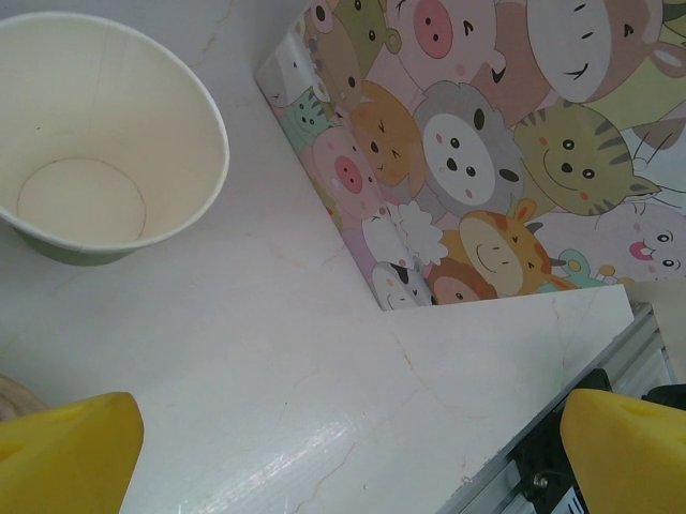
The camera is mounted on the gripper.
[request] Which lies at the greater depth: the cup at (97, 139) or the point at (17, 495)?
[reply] The cup at (97, 139) is the more distant one.
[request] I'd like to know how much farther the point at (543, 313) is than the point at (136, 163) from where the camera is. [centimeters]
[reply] The point at (543, 313) is farther by 24.3 cm.
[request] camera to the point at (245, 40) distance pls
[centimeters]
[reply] The point at (245, 40) sits about 32.2 cm away.
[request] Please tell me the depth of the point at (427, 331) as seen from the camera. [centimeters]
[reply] About 36.9 cm.
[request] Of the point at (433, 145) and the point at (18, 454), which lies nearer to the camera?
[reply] The point at (18, 454) is closer to the camera.
